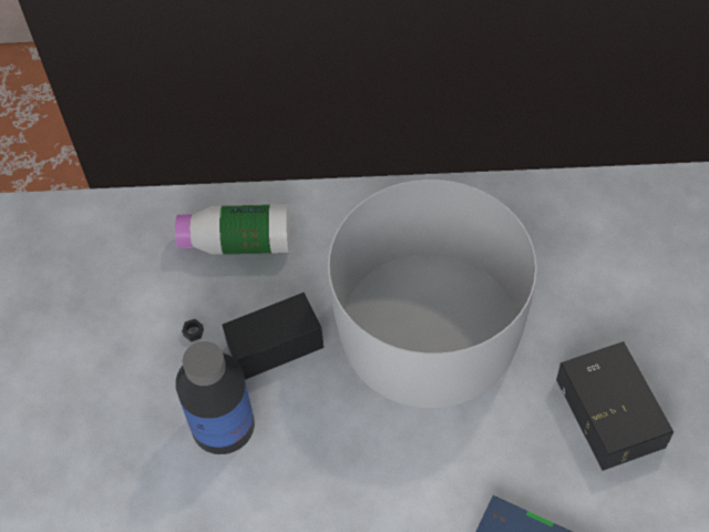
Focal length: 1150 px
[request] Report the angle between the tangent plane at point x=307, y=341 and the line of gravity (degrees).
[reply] 0
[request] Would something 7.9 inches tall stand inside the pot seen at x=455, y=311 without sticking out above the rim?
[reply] no
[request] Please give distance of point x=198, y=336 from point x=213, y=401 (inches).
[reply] 5.2
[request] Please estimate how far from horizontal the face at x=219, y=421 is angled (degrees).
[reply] 90
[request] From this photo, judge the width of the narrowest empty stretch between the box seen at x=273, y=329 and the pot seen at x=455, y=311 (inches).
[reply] 0.5
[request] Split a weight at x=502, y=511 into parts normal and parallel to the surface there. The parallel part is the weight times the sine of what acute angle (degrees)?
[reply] 0
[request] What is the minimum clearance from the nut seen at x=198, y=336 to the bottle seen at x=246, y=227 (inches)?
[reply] 2.5
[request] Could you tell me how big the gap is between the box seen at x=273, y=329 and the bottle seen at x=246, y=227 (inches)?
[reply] 2.2
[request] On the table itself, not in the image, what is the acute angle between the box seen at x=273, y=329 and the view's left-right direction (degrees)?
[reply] 24
